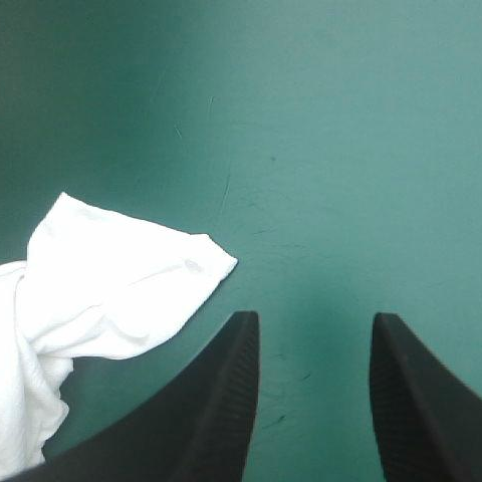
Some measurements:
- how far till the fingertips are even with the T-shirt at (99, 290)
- About 0.205 m, forward only.
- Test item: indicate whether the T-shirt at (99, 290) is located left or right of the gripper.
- That's left.
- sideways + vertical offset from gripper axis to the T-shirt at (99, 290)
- Shift 0.148 m to the left and 0.098 m down.
